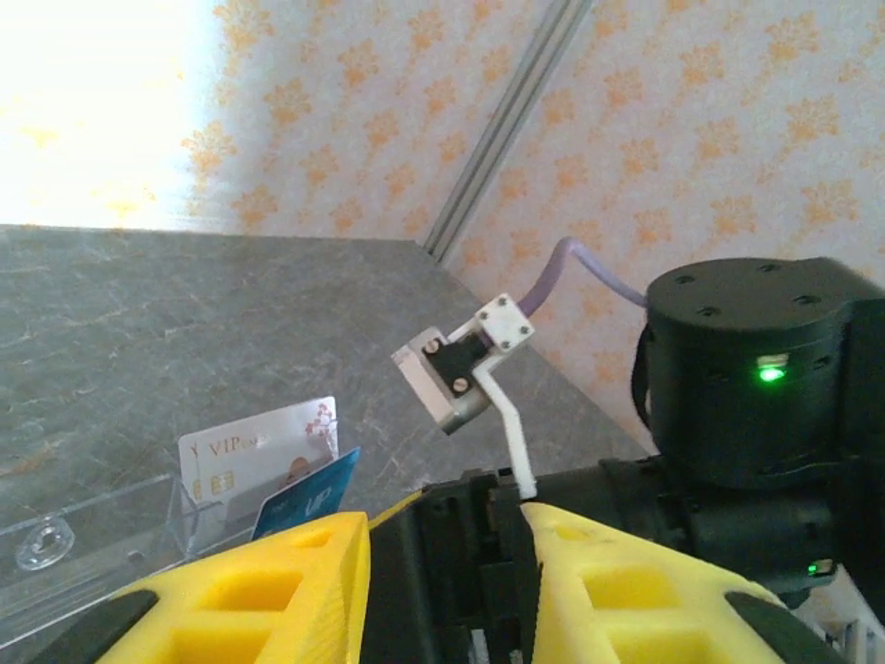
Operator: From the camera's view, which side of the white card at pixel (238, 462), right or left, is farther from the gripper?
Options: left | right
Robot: left
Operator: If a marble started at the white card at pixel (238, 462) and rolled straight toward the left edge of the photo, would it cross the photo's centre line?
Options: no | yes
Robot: no
